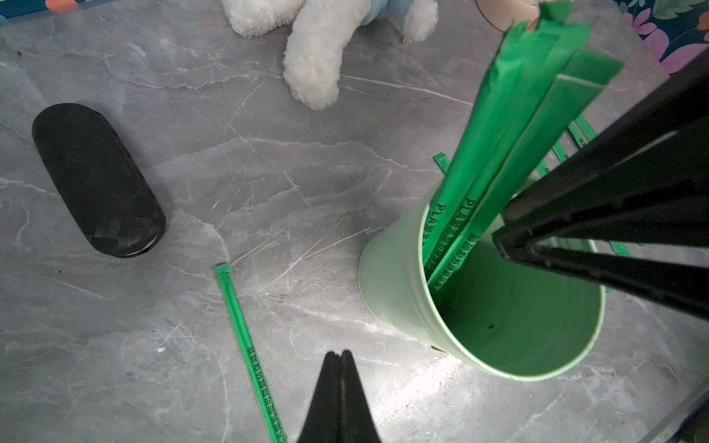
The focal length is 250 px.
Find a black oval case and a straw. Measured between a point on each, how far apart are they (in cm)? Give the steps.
Black oval case: pixel (97, 177), depth ≈ 22.9 cm
Straw: pixel (264, 399), depth ≈ 23.3 cm
Offset in the image plane ≈ 24.8 cm
Depth offset = 23.3 − 22.9 = 0.4 cm
Distance = √(offset in the image plane² + depth offset²) = √(24.8² + 0.4²) = 24.8 cm
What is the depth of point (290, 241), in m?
0.270
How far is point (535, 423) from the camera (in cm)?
25.5
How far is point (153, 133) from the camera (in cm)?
28.2
